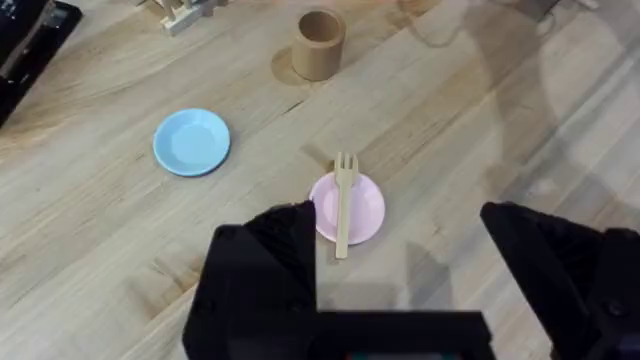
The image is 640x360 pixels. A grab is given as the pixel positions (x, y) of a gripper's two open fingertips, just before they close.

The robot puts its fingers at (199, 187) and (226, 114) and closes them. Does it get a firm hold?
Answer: Yes

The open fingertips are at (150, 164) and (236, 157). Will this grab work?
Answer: Yes

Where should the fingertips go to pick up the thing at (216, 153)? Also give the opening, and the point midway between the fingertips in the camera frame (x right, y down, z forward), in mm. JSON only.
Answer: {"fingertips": [[154, 163], [231, 127]], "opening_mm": 90, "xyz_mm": [-133, -42, 393]}

